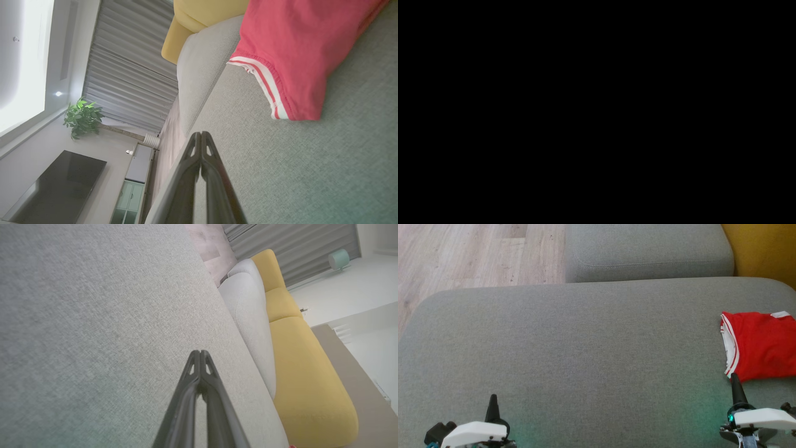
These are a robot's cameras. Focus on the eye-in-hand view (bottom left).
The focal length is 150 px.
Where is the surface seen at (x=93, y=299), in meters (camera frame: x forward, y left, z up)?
(0.120, 0.085, 0.035)

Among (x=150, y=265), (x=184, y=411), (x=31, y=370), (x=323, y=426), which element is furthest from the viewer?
(x=323, y=426)

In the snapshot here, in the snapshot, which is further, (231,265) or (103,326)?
(231,265)

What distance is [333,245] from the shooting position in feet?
8.779

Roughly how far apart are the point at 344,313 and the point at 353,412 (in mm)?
1482

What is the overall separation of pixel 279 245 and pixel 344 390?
318.2 centimetres

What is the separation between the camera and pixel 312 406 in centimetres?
72.6

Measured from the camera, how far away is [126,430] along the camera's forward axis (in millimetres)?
116

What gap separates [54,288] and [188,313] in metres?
0.144

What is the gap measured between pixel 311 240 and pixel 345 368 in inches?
112.33

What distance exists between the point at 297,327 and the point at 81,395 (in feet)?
5.097

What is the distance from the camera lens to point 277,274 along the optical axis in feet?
8.034

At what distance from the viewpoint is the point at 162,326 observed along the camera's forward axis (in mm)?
170

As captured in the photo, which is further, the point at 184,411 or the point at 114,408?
the point at 114,408

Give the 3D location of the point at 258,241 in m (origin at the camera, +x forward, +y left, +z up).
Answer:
(2.998, -1.194, 2.045)

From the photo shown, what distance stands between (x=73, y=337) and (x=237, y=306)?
2.157ft

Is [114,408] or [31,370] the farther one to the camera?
[114,408]

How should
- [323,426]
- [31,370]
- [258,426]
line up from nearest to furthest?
[31,370]
[258,426]
[323,426]

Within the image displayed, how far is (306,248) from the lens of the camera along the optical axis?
2.826 metres

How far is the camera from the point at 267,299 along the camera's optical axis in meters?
2.258

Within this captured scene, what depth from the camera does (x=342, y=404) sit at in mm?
684

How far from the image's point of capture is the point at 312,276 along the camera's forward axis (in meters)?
3.018

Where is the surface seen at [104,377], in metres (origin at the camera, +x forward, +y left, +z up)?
(0.113, 0.071, -0.027)
